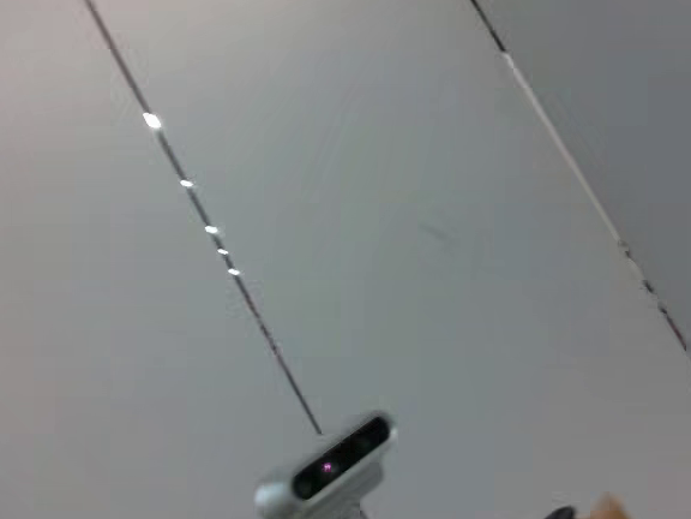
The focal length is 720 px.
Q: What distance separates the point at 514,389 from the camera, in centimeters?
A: 81.6 cm
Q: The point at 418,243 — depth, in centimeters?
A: 83.4 cm
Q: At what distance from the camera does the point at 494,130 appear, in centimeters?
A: 85.6 cm
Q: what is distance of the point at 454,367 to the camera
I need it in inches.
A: 32.2 in
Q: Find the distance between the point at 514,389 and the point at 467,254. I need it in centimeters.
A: 16.1 cm
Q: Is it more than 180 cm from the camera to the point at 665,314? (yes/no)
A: no
